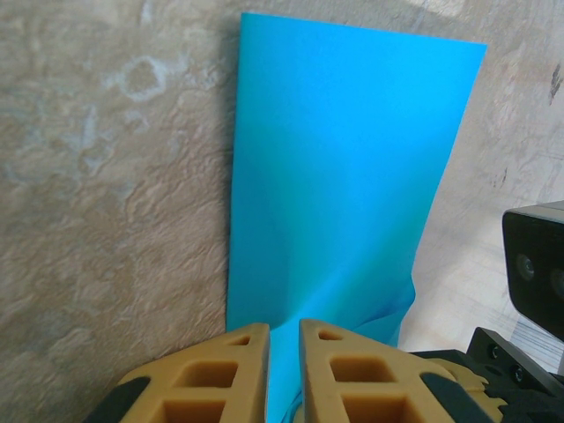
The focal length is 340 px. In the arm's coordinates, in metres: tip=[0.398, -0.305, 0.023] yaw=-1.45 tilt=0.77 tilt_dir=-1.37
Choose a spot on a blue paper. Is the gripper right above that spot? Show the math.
Blue paper: at (349, 112)
Where the gripper would land: (274, 329)
Gap right in the image ≈ 0.022 m
Gap up in the image ≈ 0.057 m
Image right, in the arm's axes = (cos(yaw), sin(yaw)) = (cos(-1.45), sin(-1.45)) = (0.121, -0.993)
Image up, in the arm's axes = (-sin(yaw), cos(yaw)) = (0.993, 0.121)
Move = gap right × image right + gap up × image up = 0.022 × (0.121, -0.993) + 0.057 × (0.993, 0.121) = (0.059, -0.015) m
Target = tip + move = (0.398, -0.305) + (0.059, -0.015) = (0.457, -0.320) m
Distance to move = √(0.059² + (-0.015)²) = 0.061 m
Lined up (within 0.02 m)? 0.061 ≥ 0.02, so no
